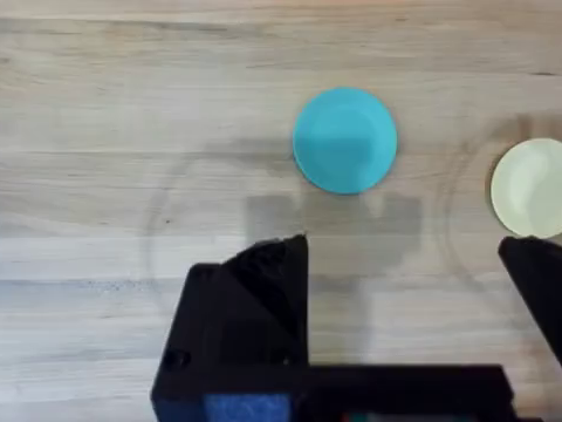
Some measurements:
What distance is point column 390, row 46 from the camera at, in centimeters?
46.8 cm.
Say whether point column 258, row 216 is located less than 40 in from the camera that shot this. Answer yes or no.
Yes.
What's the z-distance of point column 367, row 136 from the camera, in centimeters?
46.9 cm.
